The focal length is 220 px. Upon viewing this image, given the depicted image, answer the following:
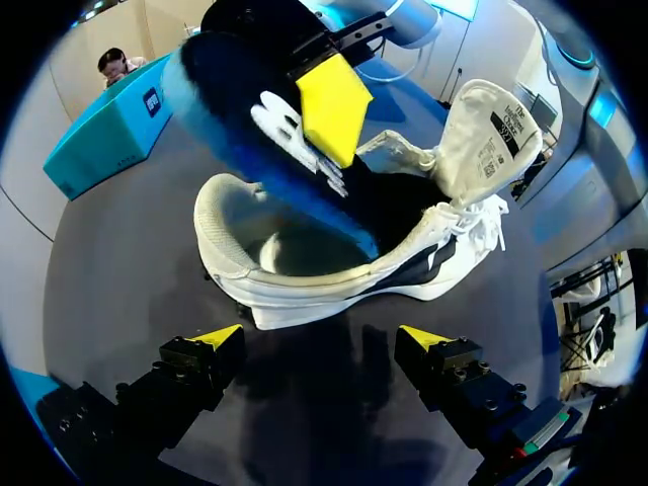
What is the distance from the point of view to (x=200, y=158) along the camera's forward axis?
0.26 metres

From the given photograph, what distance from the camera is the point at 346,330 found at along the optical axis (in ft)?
0.57

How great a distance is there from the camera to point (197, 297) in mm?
176

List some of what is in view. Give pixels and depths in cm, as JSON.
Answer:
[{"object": "tongue", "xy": [486, 126], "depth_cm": 8.9}]

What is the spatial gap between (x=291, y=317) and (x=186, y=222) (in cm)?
16.4

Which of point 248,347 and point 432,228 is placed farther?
point 248,347

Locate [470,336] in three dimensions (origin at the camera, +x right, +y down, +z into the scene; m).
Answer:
(0.156, 0.093, 0.172)

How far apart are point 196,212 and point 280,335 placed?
12.9cm

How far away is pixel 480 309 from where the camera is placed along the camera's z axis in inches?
7.26

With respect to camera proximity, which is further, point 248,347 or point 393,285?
point 248,347

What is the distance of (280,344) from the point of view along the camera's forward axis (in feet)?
0.54

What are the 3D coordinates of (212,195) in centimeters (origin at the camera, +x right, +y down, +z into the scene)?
(-4.6, -2.2, 8.0)

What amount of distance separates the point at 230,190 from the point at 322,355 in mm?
144

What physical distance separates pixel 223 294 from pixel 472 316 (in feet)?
0.84

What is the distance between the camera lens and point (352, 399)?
147mm

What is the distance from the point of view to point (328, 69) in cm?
5.3

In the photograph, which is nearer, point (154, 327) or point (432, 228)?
point (432, 228)

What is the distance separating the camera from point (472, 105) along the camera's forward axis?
0.285ft
